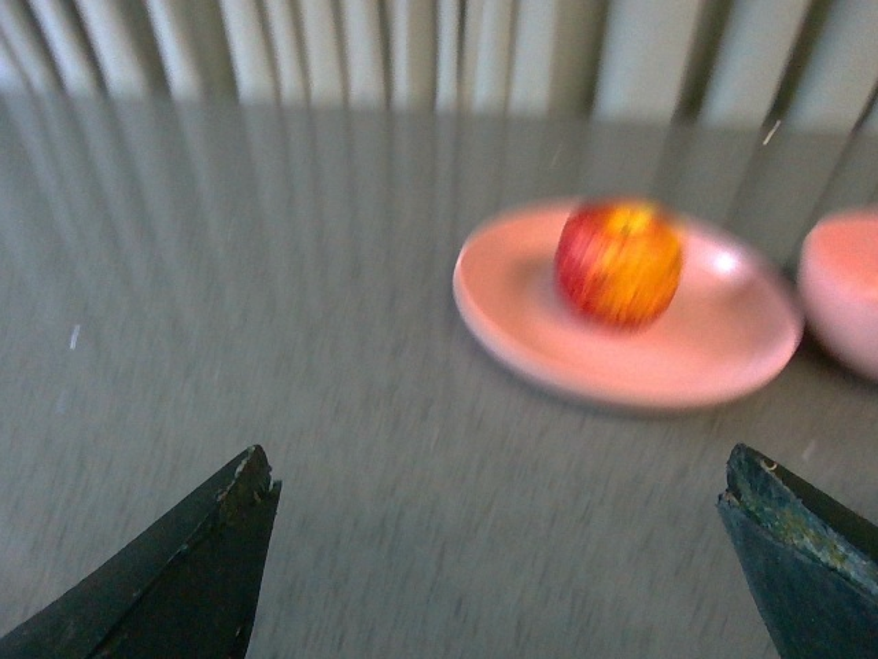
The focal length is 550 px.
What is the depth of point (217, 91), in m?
0.720
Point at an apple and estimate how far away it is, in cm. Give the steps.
Location: (619, 262)
Edges: (556, 266), (682, 266)
Size in pixels = 682 - 556 = 126 px
Physical size ≈ 6.7 cm
Depth = focal length × physical size / size in pixels = 550 × 6.7 / 126 = 29.2 cm
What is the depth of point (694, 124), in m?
0.653
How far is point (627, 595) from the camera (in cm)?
20.7
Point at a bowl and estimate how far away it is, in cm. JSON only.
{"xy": [844, 288], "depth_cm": 27.4}
